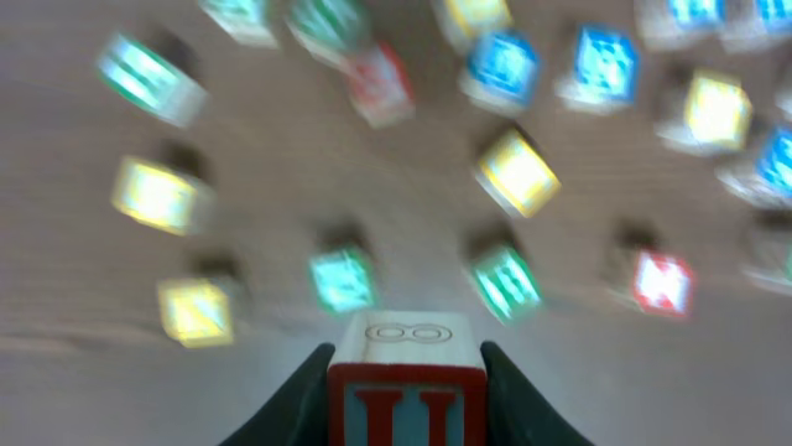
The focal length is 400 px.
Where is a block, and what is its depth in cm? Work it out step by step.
Location: (405, 371)
Endpoints: (328, 378), (485, 378)
Size in pixels = 485 - 328 = 157 px
Physical size ≈ 2.9 cm
Distance = focal length · physical size / size in pixels = 400 · 2.9 / 157 = 7.4 cm
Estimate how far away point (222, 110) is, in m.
0.256
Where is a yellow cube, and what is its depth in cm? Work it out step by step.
Location: (157, 196)
Endpoints: (147, 225), (169, 170)
Size in pixels = √((169 - 147)² + (225 - 170)²) = 59 px
Physical size ≈ 3.4 cm
Distance = focal length · physical size / size in pixels = 400 · 3.4 / 59 = 23.1 cm
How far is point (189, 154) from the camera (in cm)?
25.7
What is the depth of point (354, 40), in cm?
22.7
